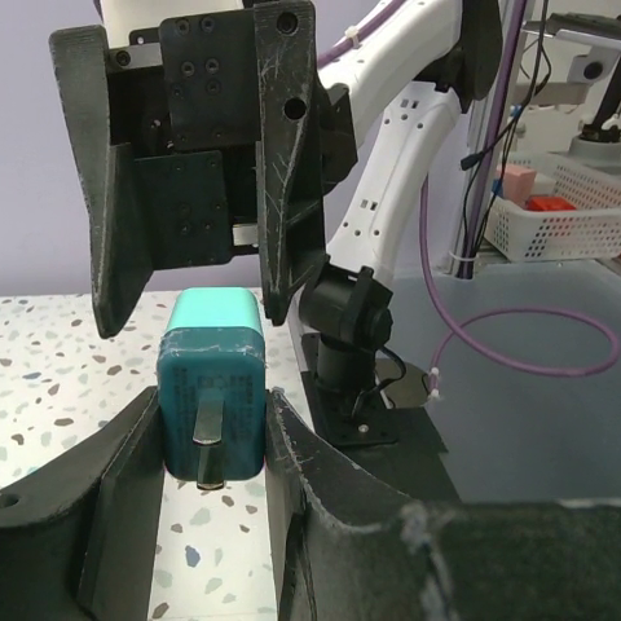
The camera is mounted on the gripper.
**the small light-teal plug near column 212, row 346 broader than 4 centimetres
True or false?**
false

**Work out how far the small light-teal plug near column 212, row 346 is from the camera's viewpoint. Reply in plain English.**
The small light-teal plug near column 212, row 346 sits about 12.3 centimetres away.

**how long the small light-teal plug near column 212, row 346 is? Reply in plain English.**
close to 5.7 centimetres

